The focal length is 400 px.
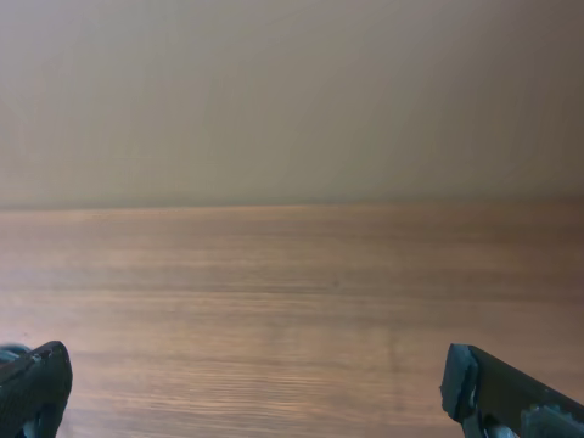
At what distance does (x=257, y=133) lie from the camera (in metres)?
0.59

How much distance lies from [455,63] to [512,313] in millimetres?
338

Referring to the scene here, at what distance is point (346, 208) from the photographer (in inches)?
23.95

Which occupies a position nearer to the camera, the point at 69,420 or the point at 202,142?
the point at 69,420

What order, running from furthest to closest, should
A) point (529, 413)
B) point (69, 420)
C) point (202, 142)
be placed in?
point (202, 142) → point (69, 420) → point (529, 413)

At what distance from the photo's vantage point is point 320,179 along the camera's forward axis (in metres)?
0.62

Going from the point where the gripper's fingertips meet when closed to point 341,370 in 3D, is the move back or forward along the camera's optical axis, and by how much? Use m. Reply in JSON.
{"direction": "forward", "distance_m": 0.234}

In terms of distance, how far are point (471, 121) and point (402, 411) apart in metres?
0.43

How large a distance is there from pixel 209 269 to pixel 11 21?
0.46 meters

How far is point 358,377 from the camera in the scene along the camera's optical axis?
0.32m

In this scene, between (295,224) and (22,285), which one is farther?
(295,224)

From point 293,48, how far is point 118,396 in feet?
1.52

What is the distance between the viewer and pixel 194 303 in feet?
1.35

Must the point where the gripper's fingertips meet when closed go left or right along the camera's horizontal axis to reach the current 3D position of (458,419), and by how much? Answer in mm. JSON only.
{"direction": "right", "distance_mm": 47}

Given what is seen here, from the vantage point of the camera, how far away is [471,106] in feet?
1.86

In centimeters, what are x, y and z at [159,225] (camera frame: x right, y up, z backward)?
(-19.9, -1.0, -58.2)

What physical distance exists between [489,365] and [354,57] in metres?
0.53

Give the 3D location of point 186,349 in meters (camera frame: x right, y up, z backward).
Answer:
(-0.096, -0.119, -0.353)

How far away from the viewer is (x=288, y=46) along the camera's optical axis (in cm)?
53.9

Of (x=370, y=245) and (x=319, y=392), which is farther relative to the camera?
(x=370, y=245)

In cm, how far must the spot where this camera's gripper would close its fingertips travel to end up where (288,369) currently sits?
25.3

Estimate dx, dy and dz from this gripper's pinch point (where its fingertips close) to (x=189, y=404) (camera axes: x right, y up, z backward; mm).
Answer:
(-73, -110, -206)

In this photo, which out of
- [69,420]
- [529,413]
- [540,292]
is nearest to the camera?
[529,413]

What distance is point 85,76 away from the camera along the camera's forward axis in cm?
56.2

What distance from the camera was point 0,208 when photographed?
665 millimetres

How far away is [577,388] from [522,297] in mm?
111

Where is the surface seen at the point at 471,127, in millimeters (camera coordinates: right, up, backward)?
(255, 132, -581)
